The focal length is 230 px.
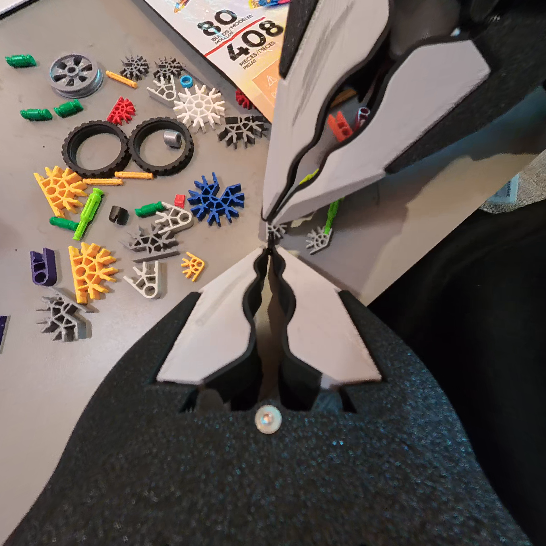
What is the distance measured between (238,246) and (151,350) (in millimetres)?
94

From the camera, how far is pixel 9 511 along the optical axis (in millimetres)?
119

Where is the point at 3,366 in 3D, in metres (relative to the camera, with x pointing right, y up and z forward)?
(-0.157, -0.055, 0.134)

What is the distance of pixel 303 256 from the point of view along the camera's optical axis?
154mm

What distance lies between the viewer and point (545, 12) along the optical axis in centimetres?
6.7

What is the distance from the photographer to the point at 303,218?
0.160m

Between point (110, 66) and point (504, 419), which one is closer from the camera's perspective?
point (504, 419)

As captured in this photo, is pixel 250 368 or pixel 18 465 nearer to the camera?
pixel 250 368

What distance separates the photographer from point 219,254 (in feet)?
0.502

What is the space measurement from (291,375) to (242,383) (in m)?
0.016

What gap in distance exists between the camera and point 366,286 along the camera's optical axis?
5.96 inches

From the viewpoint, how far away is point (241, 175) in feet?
0.545

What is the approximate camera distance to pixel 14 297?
0.142m

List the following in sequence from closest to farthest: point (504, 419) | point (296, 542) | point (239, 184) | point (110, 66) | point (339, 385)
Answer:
point (296, 542) → point (339, 385) → point (504, 419) → point (239, 184) → point (110, 66)

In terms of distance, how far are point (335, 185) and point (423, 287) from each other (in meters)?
0.106

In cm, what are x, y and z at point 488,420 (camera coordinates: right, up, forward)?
(10.6, -7.2, 11.2)

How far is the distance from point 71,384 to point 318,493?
15.7 centimetres

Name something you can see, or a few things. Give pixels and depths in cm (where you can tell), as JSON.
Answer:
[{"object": "small grey fan-shaped connector", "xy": [276, 231]}, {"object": "lime rod", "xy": [332, 214], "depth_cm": 15.6}, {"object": "blue connector", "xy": [217, 201], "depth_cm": 15.4}, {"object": "printed box", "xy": [242, 38], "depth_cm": 17.2}, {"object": "white snowflake connector", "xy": [198, 107], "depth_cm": 17.4}]
